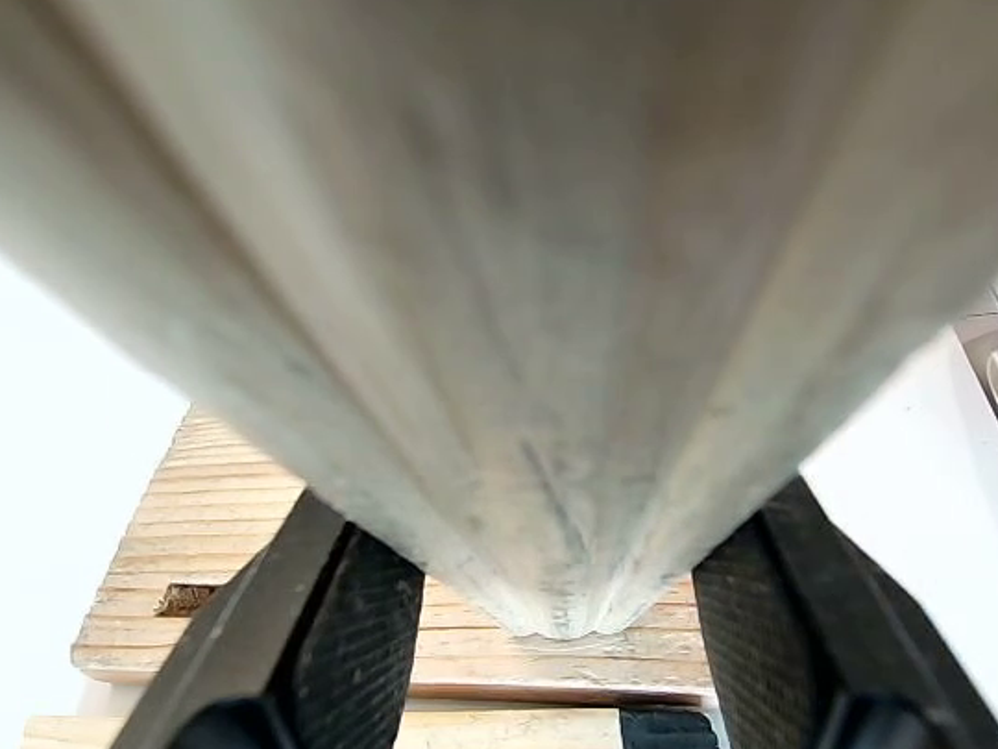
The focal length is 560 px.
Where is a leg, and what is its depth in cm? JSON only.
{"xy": [525, 263], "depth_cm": 4.1}
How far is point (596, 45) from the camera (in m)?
0.032
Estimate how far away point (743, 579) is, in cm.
6.9
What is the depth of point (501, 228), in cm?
3.9
